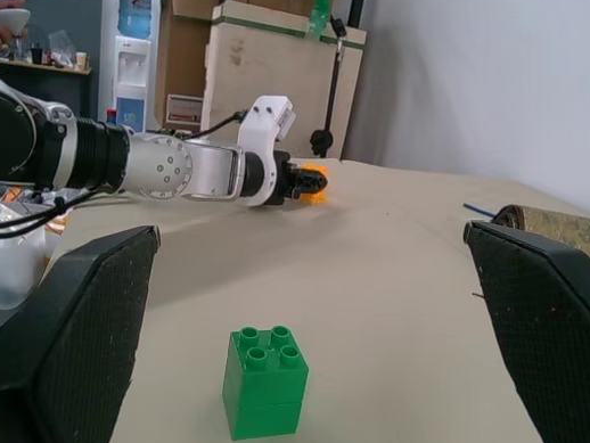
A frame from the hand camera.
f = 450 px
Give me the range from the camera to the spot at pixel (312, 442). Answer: Close to 22.1 centimetres.
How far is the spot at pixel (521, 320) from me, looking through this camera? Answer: The depth is 8.2 centimetres.
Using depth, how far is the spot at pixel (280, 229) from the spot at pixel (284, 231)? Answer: roughly 0.7 centimetres
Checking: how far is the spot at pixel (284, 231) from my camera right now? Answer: Somewhere near 46.6 centimetres.
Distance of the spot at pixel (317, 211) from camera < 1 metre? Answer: Yes
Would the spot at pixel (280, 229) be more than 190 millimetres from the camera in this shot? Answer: Yes
